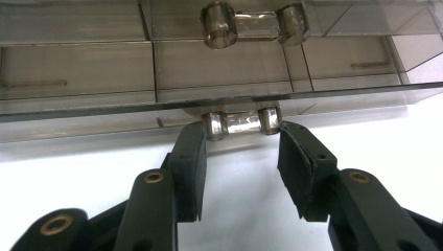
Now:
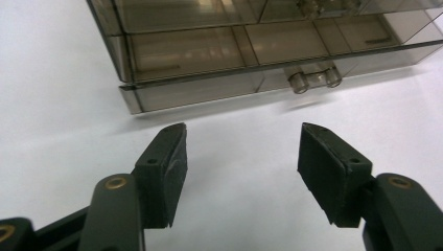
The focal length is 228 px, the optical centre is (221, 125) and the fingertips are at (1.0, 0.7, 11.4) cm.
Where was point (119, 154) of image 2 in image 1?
out of view
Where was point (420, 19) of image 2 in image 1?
[434, 44]
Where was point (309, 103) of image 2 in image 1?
[244, 146]
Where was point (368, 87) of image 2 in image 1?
[336, 129]
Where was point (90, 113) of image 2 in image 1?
out of view
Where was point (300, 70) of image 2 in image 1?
[220, 109]
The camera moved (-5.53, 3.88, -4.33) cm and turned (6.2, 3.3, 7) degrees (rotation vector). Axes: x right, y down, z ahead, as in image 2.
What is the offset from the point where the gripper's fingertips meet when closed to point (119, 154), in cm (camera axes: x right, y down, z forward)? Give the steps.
Match in image 1: out of view, so can't triangulate
Estimated depth ≈ 12.7 cm
Right of the camera = (x - centre x) × depth / focal length = (119 - 221) × 12.7 / 228 = -5.7 cm
Down from the camera = (y - centre y) × depth / focal length = (154 - 125) × 12.7 / 228 = 1.6 cm
From the fingertips = (right, down, depth) - fingertips = (-5.7, 1.6, 12.7) - (1.0, 0.7, 11.4) = (-6.7, 0.9, 1.3) cm
Between the fingers? no
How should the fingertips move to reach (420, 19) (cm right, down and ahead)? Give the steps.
Match in image 1: (434, 44)
Lens distortion: small
Corrected for the turn = (434, 44) rotated by (-6.2, -3.3, -7) degrees = (395, 52)
Disparity in y = 52 - 19 = 33 px
Pixels from centre = 52 - 125 = -73 px
Depth = (focal length × move down - pixels from centre × move ahead) / disparity = (228 × 3.88 - (-73) × (-4.33)) / 33 = (884.64 - 316.09) / 33 = 568.55 / 33 = 17.2 cm
Right of the camera ≈ 15.2 cm
Down from the camera ≈ -8.1 cm
From the fingertips = (right, down, depth) - fingertips = (15.2, -8.1, 17.2) - (1.0, 0.7, 11.4) = (14.2, -8.8, 5.8) cm
Between the fingers? no
